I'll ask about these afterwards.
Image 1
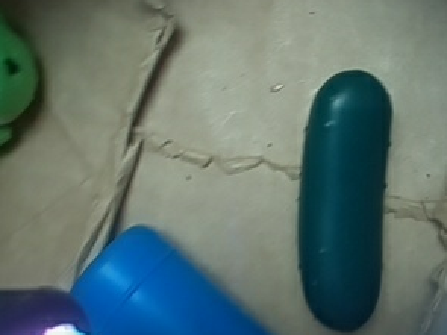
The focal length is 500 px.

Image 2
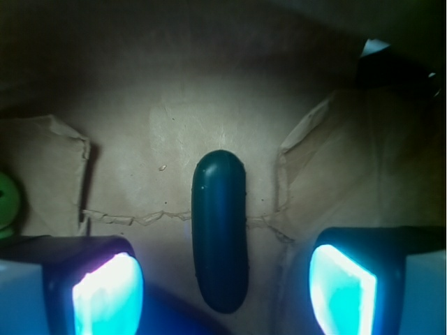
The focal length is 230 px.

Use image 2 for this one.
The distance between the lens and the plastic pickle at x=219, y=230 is 101 mm.
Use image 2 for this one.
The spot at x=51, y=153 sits 121 mm from the camera.
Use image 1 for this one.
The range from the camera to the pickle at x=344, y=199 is 135 mm.
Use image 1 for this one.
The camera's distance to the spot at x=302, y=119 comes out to 157 mm.
